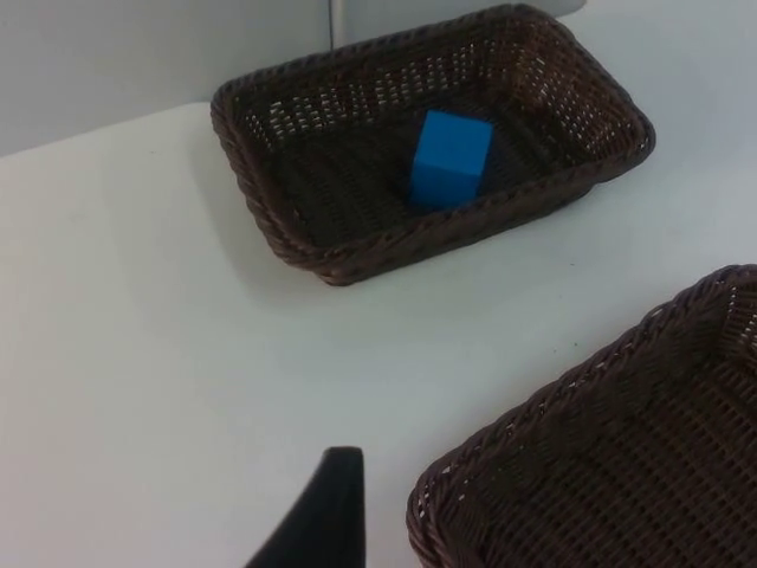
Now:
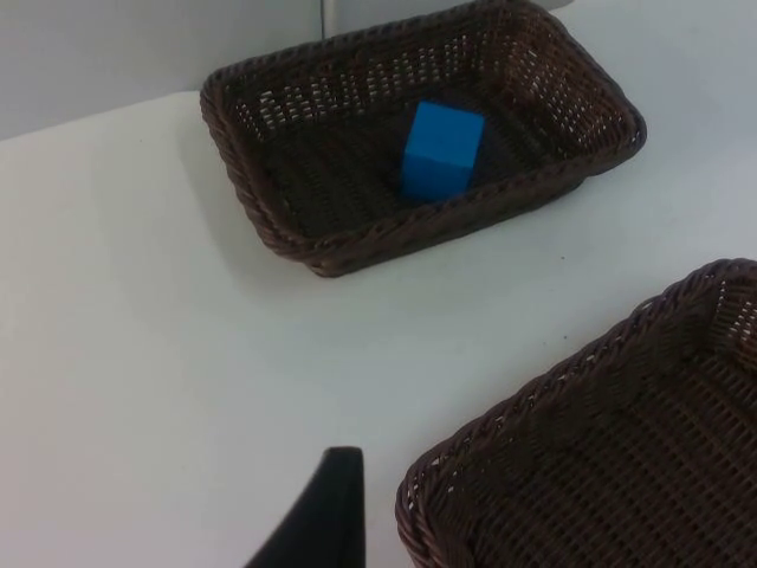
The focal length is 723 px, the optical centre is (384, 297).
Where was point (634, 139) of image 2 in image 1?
[643, 145]
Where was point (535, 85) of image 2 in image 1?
[543, 93]
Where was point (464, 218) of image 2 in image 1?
[473, 226]
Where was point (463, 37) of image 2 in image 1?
[470, 45]
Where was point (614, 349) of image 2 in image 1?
[624, 356]
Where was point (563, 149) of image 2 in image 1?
[572, 156]
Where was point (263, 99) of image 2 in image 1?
[273, 110]
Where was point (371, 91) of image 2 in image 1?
[380, 100]
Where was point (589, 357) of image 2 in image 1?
[599, 365]
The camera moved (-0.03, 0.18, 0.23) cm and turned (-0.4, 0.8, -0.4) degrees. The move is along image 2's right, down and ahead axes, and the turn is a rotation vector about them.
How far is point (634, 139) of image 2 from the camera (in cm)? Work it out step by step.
Same point in image 1: (643, 145)
Lens distortion: small
With the camera's turn undone = (643, 145) rotated by (0.4, -0.8, 0.4) degrees = (633, 142)
Parallax in y = 142 - 139 = 3 px, too small to triangulate
Depth ≈ 52.1 cm
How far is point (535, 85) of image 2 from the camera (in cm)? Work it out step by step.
Same point in image 1: (543, 93)
Lens distortion: small
With the camera's turn undone = (543, 93) rotated by (0.4, -0.8, 0.4) degrees = (534, 89)
Parallax in y = 89 - 85 = 4 px, too small to triangulate
Depth ≈ 60.5 cm
